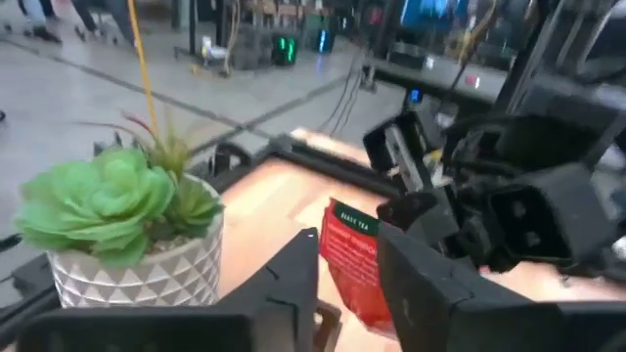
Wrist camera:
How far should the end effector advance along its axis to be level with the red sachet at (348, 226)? ~0.032m
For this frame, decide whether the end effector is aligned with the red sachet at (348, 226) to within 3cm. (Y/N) Y
